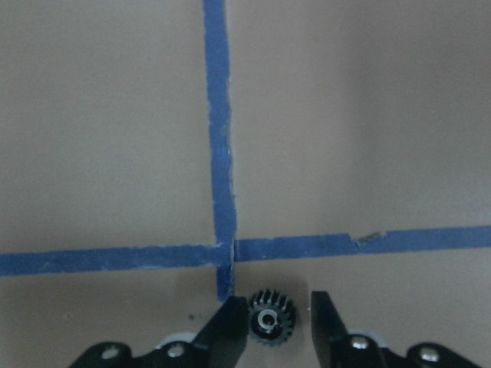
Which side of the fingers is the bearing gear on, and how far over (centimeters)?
left 0.2
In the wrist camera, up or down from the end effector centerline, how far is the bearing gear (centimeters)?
up 0.5
